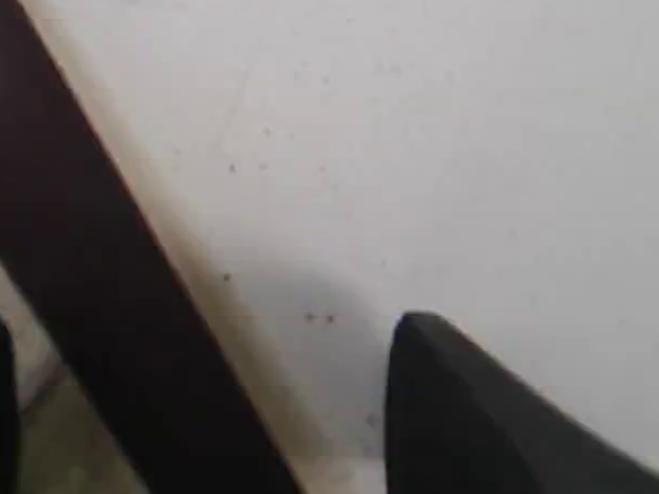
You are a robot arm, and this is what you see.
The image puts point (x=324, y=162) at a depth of 0.125 meters.
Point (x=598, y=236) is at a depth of 0.121 meters.
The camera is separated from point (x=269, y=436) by 0.130 meters.
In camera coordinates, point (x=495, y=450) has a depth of 0.088 meters.
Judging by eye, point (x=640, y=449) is 0.123 meters from the camera.
